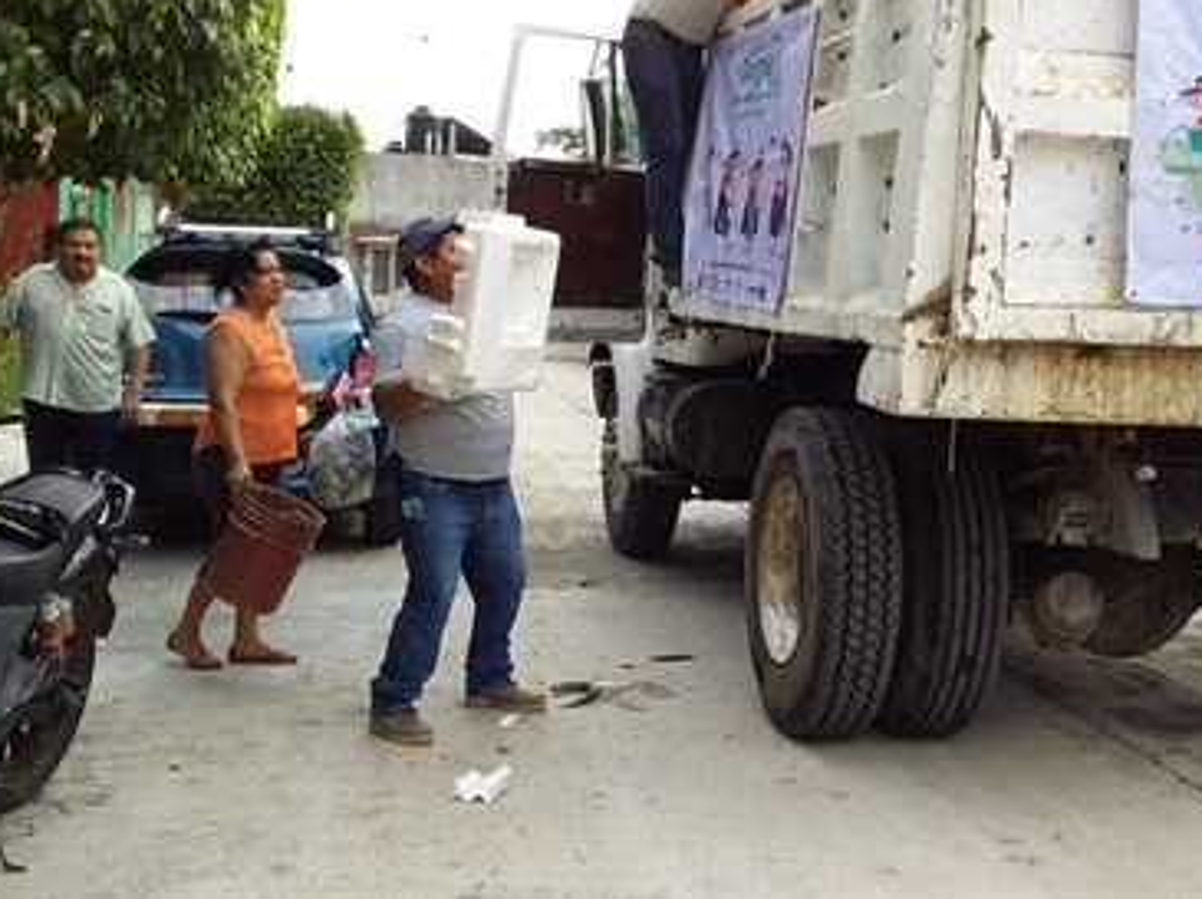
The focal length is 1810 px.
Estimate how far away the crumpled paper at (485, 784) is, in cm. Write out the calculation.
Endpoints: (450, 792), (509, 781)
Physical size ~ 16.5 cm
Apparent size = sqrt((509 - 450)**2 + (792 - 781)**2) = 60 px
Distance from the camera = focal length * physical size / apparent size = 1810 * 16.5 / 60 = 497.8 cm
